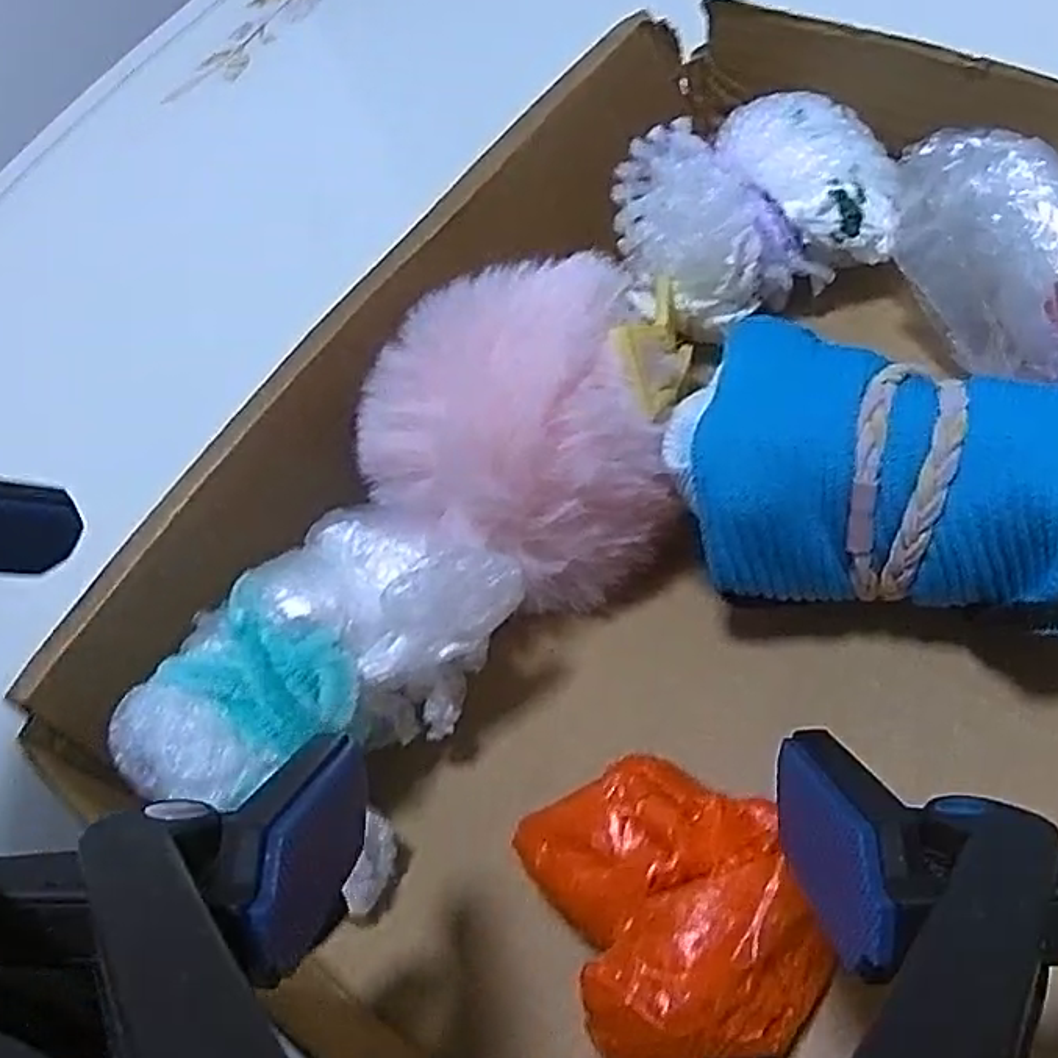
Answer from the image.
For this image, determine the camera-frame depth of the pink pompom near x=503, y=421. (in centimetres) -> About 20.7 centimetres from the camera.
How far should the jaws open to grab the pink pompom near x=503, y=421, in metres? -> That'd be about 0.053 metres.
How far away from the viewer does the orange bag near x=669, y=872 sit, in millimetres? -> I'd estimate 169 millimetres.
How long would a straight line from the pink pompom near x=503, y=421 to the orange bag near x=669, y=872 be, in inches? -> Best guess: 3.3 inches.
